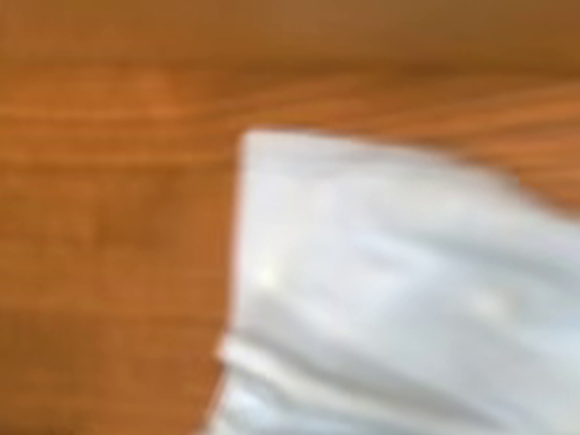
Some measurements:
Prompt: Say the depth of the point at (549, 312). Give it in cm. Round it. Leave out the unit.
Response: 30

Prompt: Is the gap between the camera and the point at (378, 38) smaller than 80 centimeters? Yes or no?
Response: Yes.

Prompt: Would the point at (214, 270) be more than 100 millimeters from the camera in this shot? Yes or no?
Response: Yes.

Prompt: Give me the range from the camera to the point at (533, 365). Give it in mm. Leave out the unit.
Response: 298

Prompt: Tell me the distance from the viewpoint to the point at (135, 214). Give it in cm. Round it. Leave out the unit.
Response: 35

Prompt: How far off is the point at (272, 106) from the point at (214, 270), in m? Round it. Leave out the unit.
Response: 0.07

